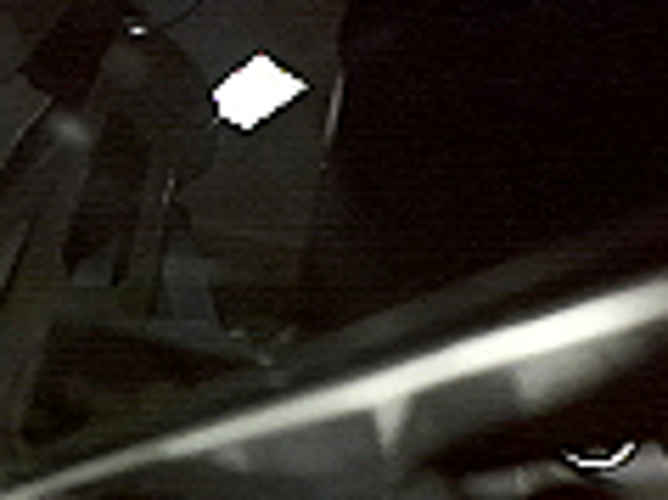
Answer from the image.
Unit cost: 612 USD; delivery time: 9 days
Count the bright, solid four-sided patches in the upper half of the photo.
One
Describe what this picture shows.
A dark, blurry close-up shows a long pale bar running diagonally across the lower part, a bright white four-sided patch near the top, and dim, hard-to-identify shapes on the left.
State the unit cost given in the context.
The unit cost is 612 USD.
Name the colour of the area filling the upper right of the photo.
Black
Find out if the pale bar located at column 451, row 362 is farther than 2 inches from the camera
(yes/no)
Yes
